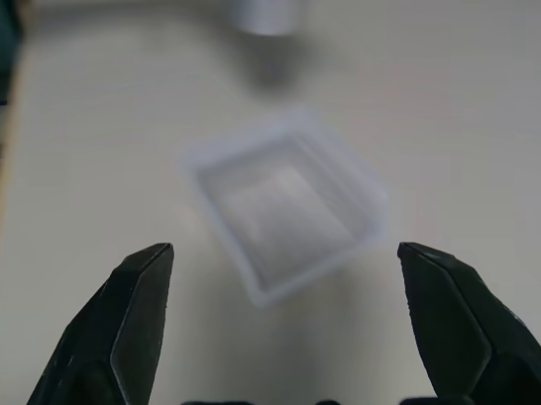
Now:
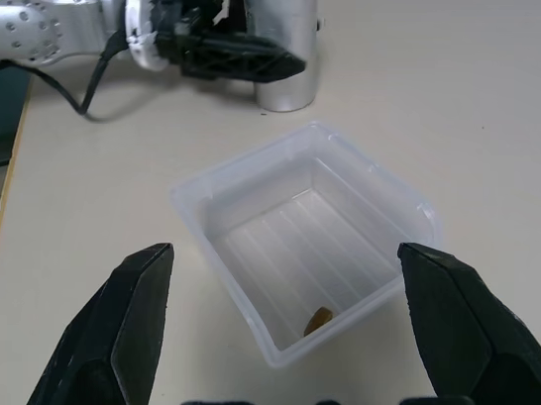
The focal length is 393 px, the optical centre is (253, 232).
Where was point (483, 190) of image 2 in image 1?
[431, 180]
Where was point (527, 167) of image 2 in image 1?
[468, 165]
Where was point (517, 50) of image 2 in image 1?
[475, 62]
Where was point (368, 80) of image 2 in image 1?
[347, 74]
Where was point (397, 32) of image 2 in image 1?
[377, 32]
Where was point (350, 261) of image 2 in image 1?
[320, 228]
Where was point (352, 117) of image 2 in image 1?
[330, 107]
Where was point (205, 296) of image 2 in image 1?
[200, 248]
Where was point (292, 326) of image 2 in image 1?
[271, 275]
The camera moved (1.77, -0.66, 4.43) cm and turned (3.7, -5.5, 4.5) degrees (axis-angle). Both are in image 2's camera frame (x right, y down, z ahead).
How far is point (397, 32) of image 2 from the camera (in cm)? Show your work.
Same point in image 1: (377, 32)
Lens distortion: small
With the camera's turn undone = (377, 32) rotated by (-3.7, 5.5, -4.5) degrees = (400, 46)
Disparity in y = 46 - 32 = 14 px
Pixels from centre = 46 - 232 = -186 px
Depth = (focal length * move down - pixels from centre * move ahead) / disparity = (393 * (-0.66) - (-186) * 4.43) / 14 = (-259.38 - (-823.98)) / 14 = 564.6 / 14 = 40.3 cm
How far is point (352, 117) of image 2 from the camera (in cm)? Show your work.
Same point in image 1: (330, 107)
Lens distortion: small
With the camera's turn undone = (330, 107) rotated by (-3.7, 5.5, -4.5) degrees = (359, 125)
Disparity in y = 125 - 117 = 8 px, too small to triangulate
Depth by eye ≈ 31.4 cm
